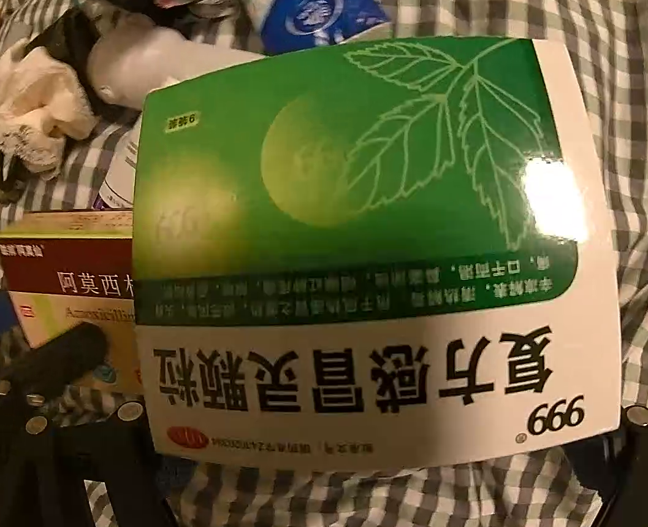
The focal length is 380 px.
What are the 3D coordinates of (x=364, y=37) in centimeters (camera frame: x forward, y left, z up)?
(13.6, -1.4, 9.3)

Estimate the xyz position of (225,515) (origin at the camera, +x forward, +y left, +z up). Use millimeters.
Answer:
(177, 62, -144)

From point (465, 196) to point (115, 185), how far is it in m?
0.171

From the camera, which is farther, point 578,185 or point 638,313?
point 638,313

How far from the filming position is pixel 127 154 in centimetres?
17.0

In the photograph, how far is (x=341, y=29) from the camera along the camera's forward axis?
135mm

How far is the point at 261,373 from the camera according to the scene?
0.225 ft

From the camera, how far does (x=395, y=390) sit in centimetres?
6.3

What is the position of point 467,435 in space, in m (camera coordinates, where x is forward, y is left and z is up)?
(0.061, -0.025, -0.032)

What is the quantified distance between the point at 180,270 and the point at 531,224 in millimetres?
67

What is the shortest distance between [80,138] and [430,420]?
0.675 ft

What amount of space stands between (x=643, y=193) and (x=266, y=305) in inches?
7.51

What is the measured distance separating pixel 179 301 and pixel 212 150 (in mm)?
30

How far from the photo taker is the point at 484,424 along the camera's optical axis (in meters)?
0.060

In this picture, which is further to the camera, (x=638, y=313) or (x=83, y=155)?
(x=83, y=155)

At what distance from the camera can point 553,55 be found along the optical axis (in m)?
0.059

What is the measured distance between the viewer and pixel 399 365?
0.063m

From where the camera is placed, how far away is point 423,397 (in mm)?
62

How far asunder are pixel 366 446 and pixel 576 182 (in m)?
0.063

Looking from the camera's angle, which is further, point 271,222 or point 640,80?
point 640,80

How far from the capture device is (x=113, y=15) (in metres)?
0.151
